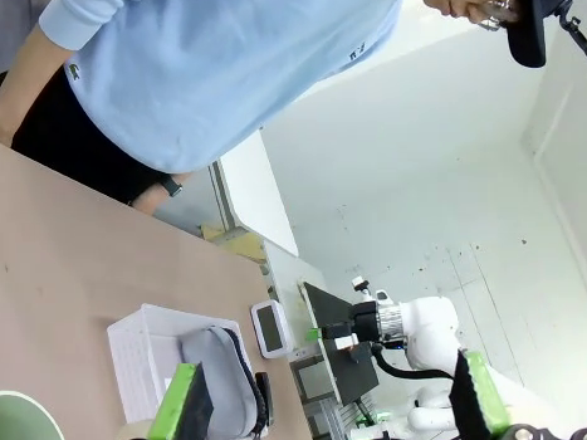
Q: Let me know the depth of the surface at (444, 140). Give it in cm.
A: 293.9
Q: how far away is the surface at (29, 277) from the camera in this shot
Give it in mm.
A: 477
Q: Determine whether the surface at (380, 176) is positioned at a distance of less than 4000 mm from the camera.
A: yes
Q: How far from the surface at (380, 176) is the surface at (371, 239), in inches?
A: 19.0
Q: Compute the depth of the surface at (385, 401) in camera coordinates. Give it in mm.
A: 2865
